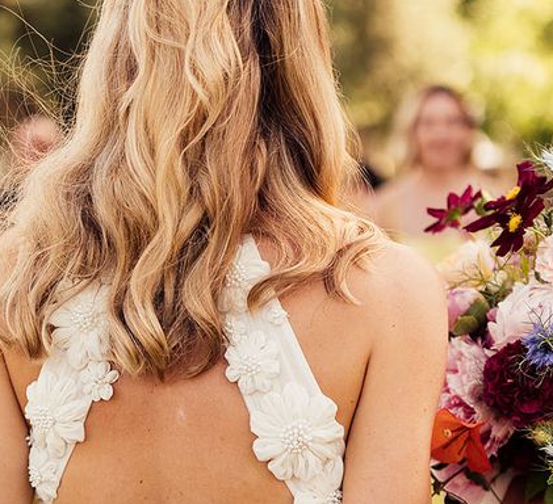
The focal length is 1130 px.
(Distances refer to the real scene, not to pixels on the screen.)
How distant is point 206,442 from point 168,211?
0.33 m

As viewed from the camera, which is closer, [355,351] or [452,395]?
[355,351]

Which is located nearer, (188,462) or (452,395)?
(188,462)

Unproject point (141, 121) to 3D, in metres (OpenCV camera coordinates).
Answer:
(-0.19, -0.18, 1.59)

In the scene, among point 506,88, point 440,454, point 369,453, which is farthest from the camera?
point 506,88

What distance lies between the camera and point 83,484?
5.43 feet

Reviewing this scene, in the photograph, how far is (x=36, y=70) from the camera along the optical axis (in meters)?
21.0

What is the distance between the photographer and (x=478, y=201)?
7.02 ft

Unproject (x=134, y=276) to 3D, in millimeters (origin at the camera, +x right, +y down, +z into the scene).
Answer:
(-201, 34, 1590)

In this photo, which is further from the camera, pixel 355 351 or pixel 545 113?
pixel 545 113

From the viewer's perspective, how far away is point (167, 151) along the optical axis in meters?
1.57

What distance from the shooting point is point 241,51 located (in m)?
1.59

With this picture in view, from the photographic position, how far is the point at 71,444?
1.65 meters

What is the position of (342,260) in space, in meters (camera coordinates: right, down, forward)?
(0.09, 0.01, 1.57)

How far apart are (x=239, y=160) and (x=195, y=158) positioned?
6 centimetres

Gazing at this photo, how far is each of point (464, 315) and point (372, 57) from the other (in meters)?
21.5

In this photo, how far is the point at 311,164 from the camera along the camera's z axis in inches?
65.0

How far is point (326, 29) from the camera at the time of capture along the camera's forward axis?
1715mm

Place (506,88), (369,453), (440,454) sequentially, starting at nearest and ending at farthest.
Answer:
(369,453) < (440,454) < (506,88)

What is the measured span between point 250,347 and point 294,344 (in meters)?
0.06

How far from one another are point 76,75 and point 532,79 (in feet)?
135

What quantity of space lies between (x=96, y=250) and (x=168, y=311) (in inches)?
6.2

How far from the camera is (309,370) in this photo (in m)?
1.58
